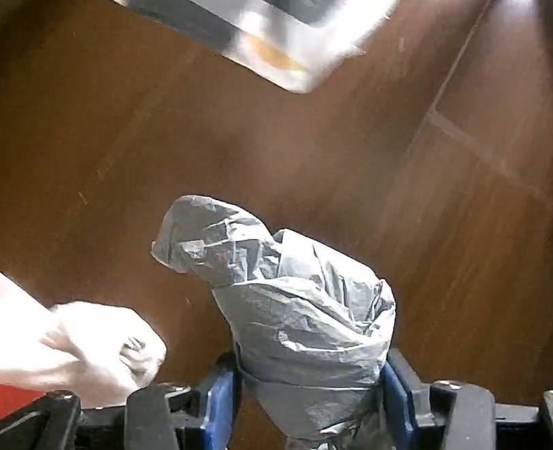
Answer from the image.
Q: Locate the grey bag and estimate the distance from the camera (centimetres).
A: column 303, row 305, 13 cm
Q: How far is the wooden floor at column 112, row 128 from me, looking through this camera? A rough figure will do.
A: 29 cm
